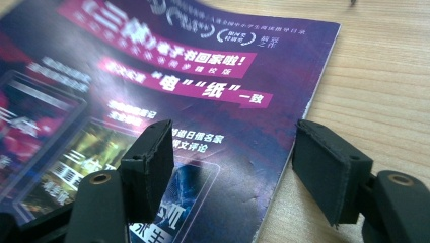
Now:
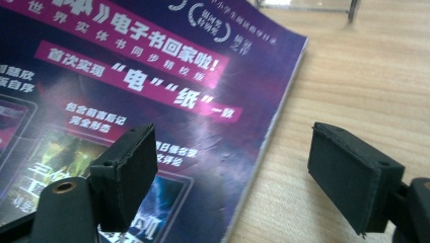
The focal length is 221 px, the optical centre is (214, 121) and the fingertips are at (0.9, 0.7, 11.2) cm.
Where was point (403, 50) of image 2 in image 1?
[408, 31]
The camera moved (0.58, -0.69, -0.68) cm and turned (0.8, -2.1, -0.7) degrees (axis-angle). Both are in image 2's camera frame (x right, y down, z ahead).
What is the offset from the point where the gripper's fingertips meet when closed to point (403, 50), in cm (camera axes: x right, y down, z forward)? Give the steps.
Same point in image 1: (408, 31)
Lens distortion: small
Corrected for the turn = (408, 31) rotated by (-0.8, 2.1, 0.7) degrees = (423, 34)
Disparity in x = 423 - 403 = 20 px
Pixels from centre = 423 - 214 = 209 px
Depth = (focal length * move right - pixels from centre * move ahead) / disparity = (221 * 0.58 - 209 * (-0.68)) / 20 = (128.18 - (-142.12)) / 20 = 270.3 / 20 = 13.5 cm
Right of the camera = (x - centre x) * depth / focal length = (403 - 214) * 13.5 / 221 = 11.5 cm
Down from the camera = (y - centre y) * depth / focal length = (50 - 121) * 13.5 / 221 = -4.3 cm
From the fingertips = (right, down, depth) - fingertips = (11.5, -4.3, 13.5) - (0.9, 0.7, 11.2) = (10.6, -5.0, 2.3) cm
Would the fingertips close on that exact spot? no
